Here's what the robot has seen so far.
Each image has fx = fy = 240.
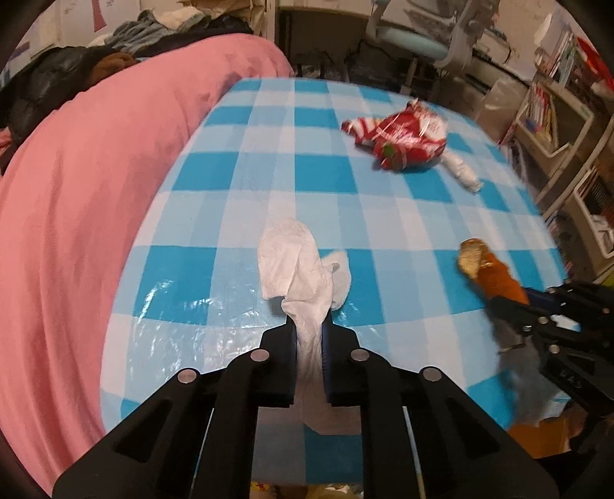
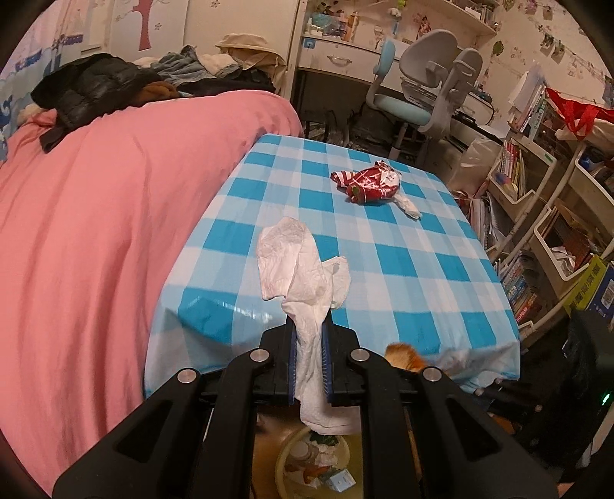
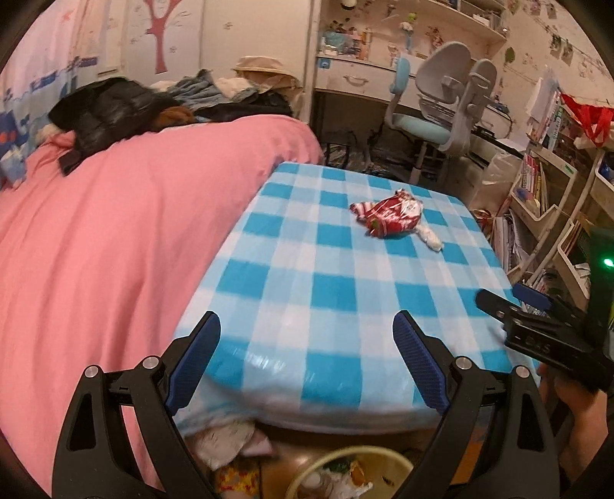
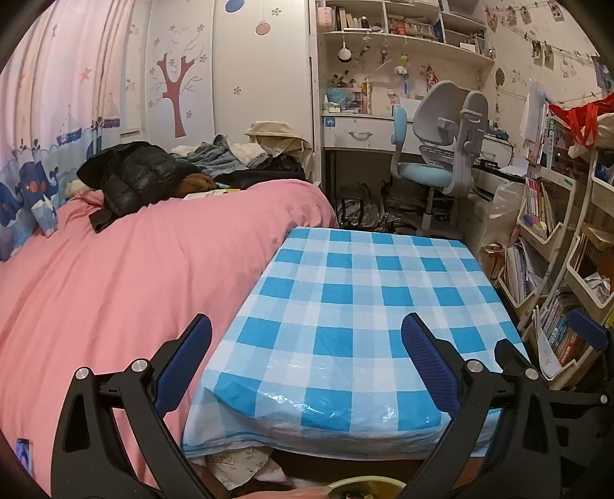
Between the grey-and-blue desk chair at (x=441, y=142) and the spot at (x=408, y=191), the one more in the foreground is the grey-and-blue desk chair at (x=441, y=142).
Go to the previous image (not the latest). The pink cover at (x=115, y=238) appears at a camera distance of 9.4 inches.
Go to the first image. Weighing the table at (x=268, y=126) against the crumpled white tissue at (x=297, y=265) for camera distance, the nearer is the crumpled white tissue.
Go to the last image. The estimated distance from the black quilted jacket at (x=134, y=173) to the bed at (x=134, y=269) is 24.7 inches.
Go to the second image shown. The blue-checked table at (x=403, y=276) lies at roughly 11.4 inches from the camera.
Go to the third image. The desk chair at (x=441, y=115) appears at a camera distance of 30.1 inches.
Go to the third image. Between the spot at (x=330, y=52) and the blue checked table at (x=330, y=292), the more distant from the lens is the spot at (x=330, y=52).
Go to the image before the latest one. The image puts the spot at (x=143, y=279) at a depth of 8.9 inches.
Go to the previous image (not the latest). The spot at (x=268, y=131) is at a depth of 24.7 inches.
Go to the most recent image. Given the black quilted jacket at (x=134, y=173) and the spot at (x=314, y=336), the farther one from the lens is the black quilted jacket at (x=134, y=173).
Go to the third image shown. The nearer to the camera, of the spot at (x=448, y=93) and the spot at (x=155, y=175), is the spot at (x=155, y=175).
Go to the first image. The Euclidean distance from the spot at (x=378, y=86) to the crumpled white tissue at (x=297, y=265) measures 57.0 inches.
